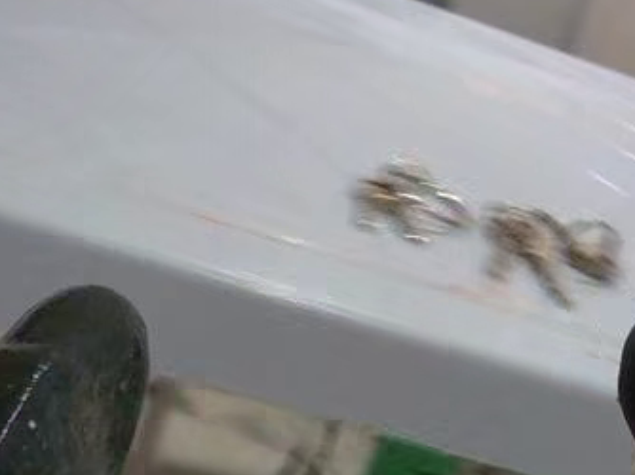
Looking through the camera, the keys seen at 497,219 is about 35.1 cm away.
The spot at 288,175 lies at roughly 32.4 cm from the camera.
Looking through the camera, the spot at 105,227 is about 24.0 cm away.
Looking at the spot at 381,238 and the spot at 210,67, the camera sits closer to the spot at 381,238.
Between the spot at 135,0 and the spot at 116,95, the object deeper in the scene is the spot at 135,0.
